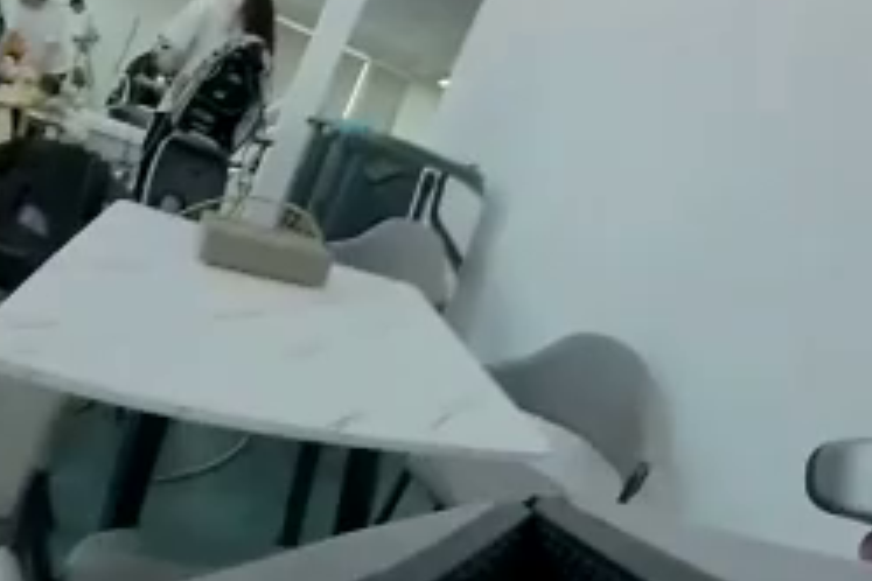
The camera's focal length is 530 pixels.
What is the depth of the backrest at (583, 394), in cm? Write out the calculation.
Actual span ≈ 26.2 cm
Endpoints: (564, 424), (618, 342)
Apparent span = √((618 − 564)² + (424 − 342)²) = 98 px
Depth = focal length × actual span / apparent span = 530 × 26.2 / 98 = 141.7 cm
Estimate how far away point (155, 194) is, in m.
1.731
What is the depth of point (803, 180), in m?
1.258
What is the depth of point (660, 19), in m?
1.927
